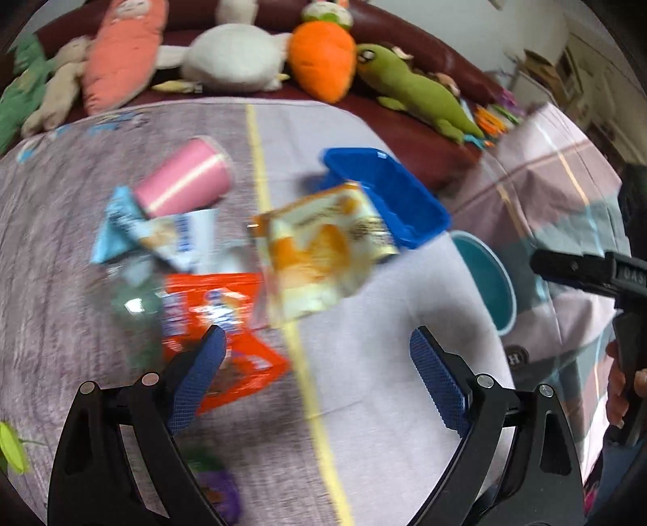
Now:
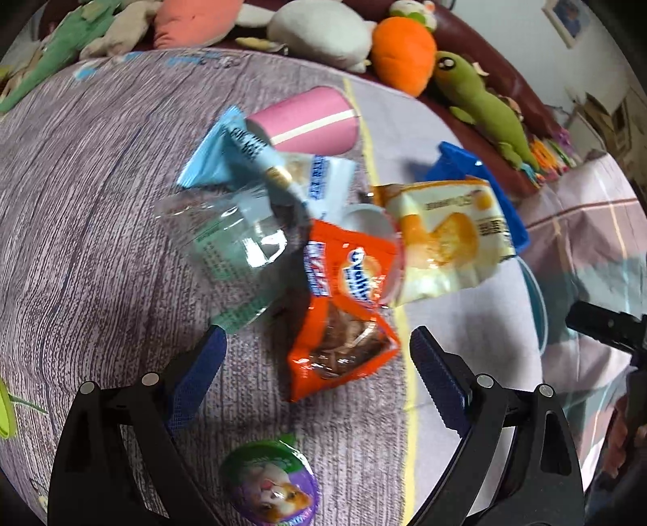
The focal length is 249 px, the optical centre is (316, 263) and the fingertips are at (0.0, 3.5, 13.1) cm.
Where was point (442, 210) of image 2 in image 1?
[313, 225]
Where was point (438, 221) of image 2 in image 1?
[310, 238]
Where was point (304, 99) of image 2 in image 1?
[173, 160]
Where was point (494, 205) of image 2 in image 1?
[363, 206]
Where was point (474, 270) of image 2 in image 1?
[351, 278]
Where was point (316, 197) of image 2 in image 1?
[186, 250]
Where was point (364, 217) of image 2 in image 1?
[237, 252]
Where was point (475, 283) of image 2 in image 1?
[353, 290]
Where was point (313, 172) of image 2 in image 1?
[179, 230]
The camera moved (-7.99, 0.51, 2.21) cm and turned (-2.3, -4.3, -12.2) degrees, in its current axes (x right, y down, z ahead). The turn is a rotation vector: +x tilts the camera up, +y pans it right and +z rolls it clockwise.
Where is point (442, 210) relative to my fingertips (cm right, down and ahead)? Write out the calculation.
Same point in image 1: (313, 225)
Lens distortion: too large to triangulate
Depth ≈ 17.2 cm
Right of the camera ≈ 9.7 cm
Down from the camera ≈ -4.1 cm
From the fingertips = (right, down, depth) - fingertips = (9.7, -4.1, 17.2) - (0.0, 3.5, 13.1) = (9.7, -7.6, 4.1) cm
Between the fingers? no
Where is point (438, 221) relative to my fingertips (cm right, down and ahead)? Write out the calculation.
Same point in image 1: (310, 238)
Lens distortion: too large to triangulate
Depth ≈ 17.3 cm
Right of the camera ≈ 9.4 cm
Down from the camera ≈ -3.2 cm
From the fingertips = (right, down, depth) - fingertips = (9.4, -3.2, 17.3) - (0.0, 3.5, 13.1) = (9.4, -6.7, 4.2) cm
Between the fingers? no
